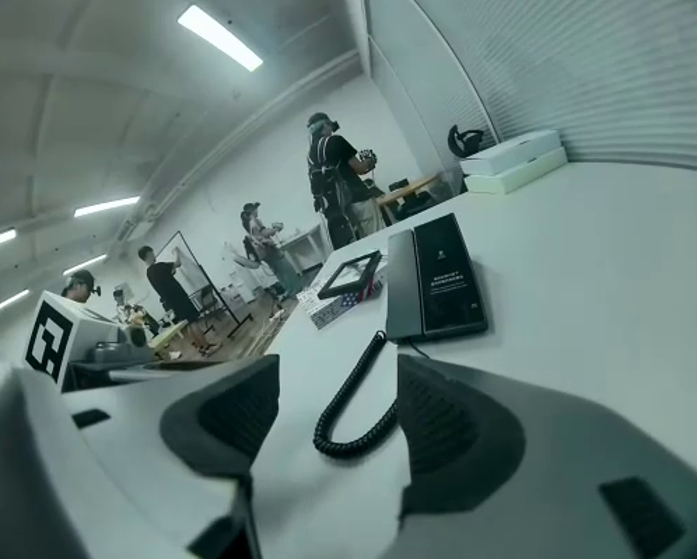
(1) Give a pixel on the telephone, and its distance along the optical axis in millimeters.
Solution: <438, 275>, 270mm
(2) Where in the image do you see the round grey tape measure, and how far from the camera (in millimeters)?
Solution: I can't find the round grey tape measure in this picture.
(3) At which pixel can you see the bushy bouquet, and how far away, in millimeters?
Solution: This photo doesn't show any bushy bouquet.
